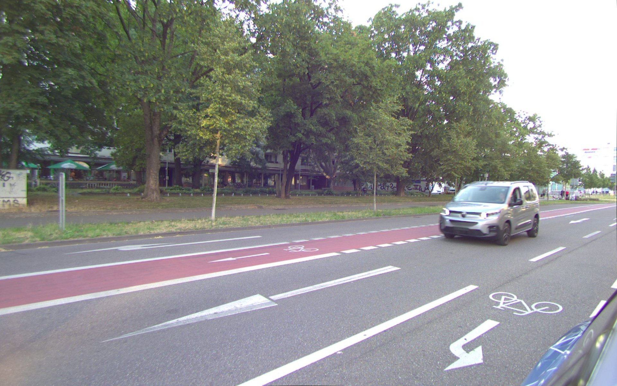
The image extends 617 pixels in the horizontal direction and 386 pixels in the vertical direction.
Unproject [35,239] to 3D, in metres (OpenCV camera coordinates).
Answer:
(-6.82, 1.21, 8.09)

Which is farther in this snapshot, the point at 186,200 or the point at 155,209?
the point at 186,200

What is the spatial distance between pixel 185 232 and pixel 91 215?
5701mm

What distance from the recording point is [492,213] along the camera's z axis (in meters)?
9.01

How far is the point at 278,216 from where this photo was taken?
1501 centimetres

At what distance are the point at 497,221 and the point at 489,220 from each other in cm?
21

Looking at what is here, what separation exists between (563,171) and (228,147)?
57.8 m

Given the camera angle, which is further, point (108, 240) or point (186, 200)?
point (186, 200)

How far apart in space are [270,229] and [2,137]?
1247 cm

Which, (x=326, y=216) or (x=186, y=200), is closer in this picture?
(x=326, y=216)

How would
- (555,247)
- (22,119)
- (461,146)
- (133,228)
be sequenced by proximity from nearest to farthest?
(555,247)
(133,228)
(22,119)
(461,146)

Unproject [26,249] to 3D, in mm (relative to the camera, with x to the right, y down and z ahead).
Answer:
(-6652, 1375, 7647)

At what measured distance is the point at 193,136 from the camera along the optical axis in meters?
11.9

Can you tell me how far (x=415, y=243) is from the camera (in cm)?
883

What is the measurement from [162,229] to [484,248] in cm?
944

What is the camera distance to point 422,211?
1988 centimetres

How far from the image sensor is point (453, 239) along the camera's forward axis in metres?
9.70

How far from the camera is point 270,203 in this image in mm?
20118

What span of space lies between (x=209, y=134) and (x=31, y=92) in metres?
5.53

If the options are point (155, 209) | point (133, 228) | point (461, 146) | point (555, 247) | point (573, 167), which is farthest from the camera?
point (573, 167)

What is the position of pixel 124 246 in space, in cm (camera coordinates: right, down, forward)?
(-450, 138, 798)

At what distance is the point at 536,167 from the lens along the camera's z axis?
36811 millimetres

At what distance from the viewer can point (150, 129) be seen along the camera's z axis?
59.1 feet
